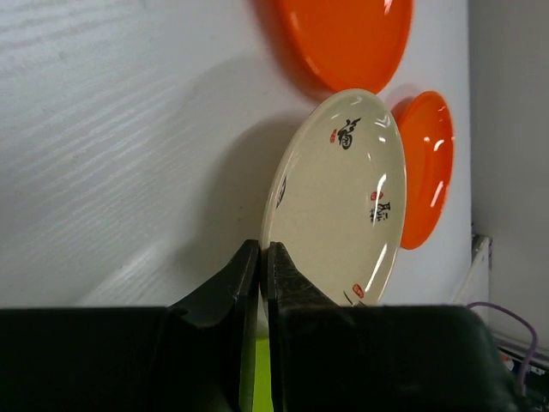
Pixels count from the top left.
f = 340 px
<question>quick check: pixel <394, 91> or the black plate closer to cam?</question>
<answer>Can't see any black plate.</answer>
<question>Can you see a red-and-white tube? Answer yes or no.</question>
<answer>No.</answer>
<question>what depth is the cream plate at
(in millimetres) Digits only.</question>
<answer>207</answer>
